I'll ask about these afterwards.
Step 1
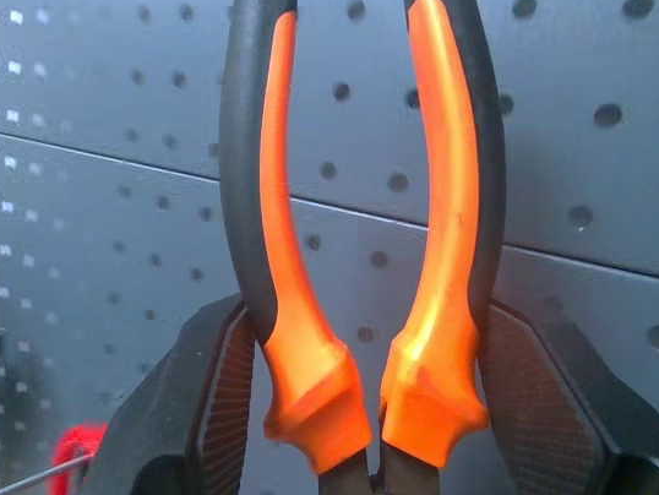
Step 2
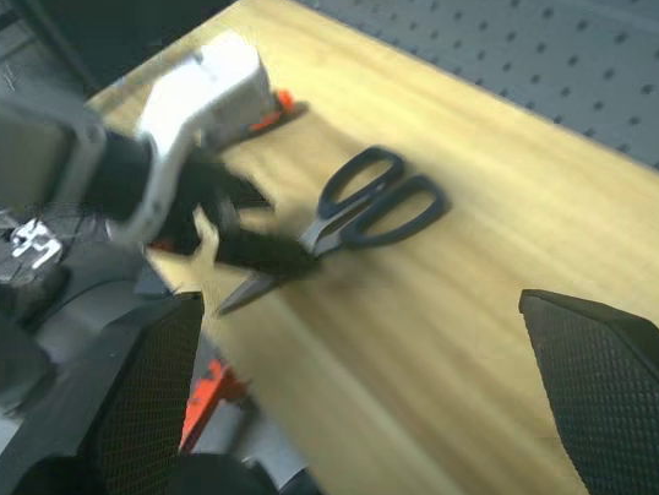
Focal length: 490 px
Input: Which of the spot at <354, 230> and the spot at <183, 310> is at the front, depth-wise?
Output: the spot at <183, 310>
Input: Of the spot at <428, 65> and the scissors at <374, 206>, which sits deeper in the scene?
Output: the spot at <428, 65>
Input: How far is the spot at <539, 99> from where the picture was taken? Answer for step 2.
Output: 13.7 in
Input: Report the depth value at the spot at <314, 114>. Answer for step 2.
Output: 16.5 in
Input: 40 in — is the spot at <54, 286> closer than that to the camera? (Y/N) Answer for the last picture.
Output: N
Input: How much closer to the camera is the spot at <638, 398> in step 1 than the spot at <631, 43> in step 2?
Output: 8.1 in
